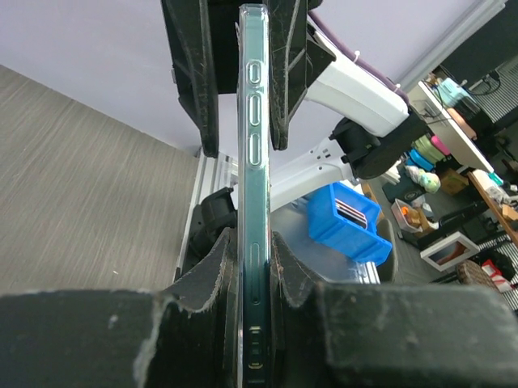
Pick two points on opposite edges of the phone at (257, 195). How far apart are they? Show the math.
Actual span ≈ 1.0 cm
Edge pixels: (239, 195), (270, 195)
Apparent span = 270 − 239 = 31 px
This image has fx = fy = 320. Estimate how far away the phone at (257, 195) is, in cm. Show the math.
Depth = focal length × actual span / apparent span = 320 × 1.0 / 31 = 10.3 cm
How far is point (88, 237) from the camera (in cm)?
51.3
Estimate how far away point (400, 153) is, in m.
0.461
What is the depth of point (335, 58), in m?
0.304
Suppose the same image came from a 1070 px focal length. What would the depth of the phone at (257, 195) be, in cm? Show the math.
Depth = focal length × actual span / apparent span = 1070 × 1.0 / 31 = 34.5 cm
